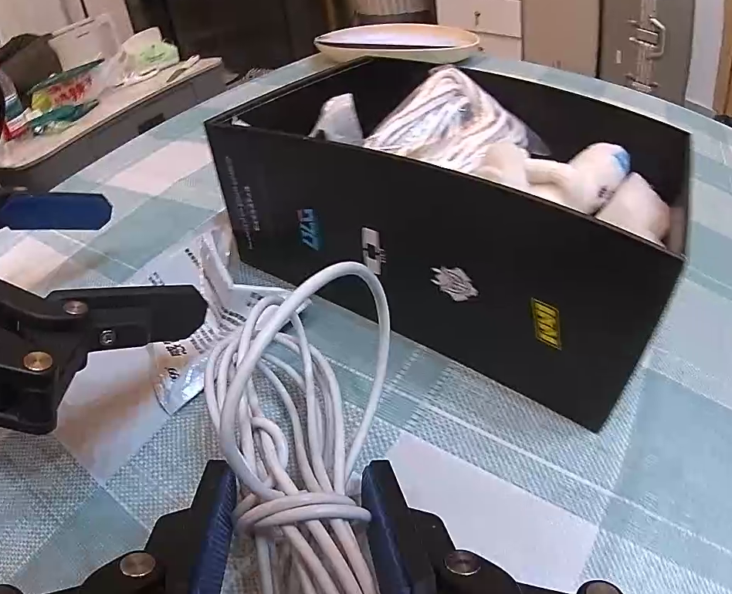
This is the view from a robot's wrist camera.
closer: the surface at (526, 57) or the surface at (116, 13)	The surface at (526, 57).
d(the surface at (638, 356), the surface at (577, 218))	4.3 centimeters.
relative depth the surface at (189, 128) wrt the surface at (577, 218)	27.5 centimeters.
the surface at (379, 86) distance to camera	24.5 centimeters.
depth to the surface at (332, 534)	9.8 centimeters.
